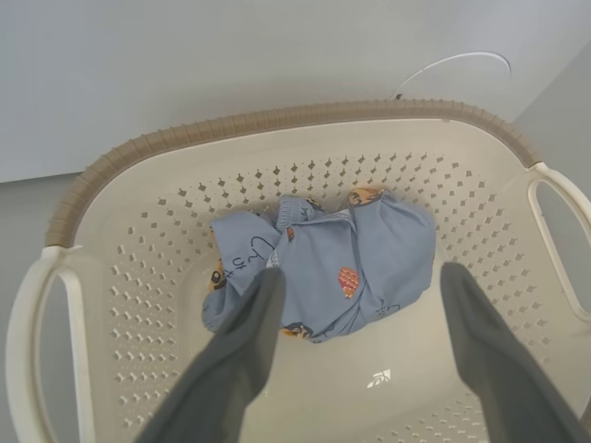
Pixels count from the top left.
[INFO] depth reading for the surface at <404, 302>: 30.5 centimeters
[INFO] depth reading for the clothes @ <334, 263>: 27.9 centimeters
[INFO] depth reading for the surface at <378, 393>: 30.4 centimeters
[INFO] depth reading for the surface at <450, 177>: 28.3 centimeters
